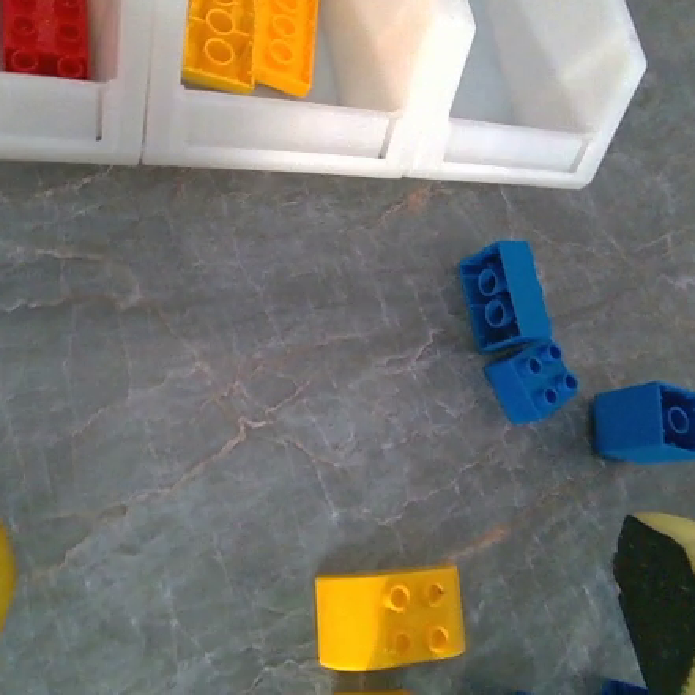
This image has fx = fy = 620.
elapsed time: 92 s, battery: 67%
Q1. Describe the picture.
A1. Blue and yellow toy bricks lie on a grey veined surface near white bins, some of which hold red and yellow bricks.

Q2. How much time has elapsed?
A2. 92 seconds have elapsed.

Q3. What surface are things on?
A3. A grey, marble-like surface

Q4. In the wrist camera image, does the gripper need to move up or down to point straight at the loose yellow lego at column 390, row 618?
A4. down

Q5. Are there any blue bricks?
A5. Yes, there are blue bricks on the surface.

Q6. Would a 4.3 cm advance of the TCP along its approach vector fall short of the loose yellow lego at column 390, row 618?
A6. yep

